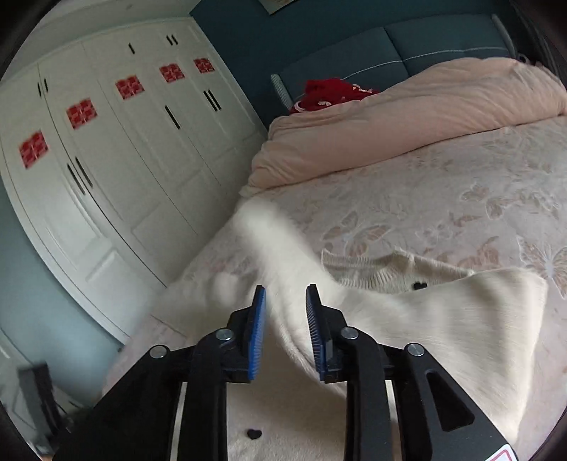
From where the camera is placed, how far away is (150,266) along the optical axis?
109.3cm

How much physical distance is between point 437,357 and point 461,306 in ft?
0.246

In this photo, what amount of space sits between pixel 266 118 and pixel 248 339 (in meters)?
2.134

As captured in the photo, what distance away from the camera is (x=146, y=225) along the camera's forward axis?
1094mm

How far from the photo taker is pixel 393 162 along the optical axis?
1.919ft

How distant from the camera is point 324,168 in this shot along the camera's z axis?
2.429ft

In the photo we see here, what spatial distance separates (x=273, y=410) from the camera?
0.211 meters

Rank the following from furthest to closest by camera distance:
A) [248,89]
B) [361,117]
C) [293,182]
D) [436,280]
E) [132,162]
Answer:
[248,89] → [132,162] → [293,182] → [361,117] → [436,280]

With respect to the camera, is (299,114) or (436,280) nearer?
(436,280)

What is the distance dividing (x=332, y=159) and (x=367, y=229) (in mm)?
387

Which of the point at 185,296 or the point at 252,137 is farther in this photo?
the point at 252,137

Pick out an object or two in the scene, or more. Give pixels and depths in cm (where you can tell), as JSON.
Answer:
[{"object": "white sleeve", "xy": [269, 241]}, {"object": "sweater", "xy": [443, 337], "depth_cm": 17.4}]

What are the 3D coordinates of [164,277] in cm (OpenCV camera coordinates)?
(-71.5, 23.2, 115.4)

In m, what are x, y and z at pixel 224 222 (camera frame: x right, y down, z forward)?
(-0.436, -0.115, 1.537)

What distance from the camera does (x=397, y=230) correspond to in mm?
363

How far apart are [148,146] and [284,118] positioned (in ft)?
2.821

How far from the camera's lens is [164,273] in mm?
1156

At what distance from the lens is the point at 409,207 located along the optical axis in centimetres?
39.2
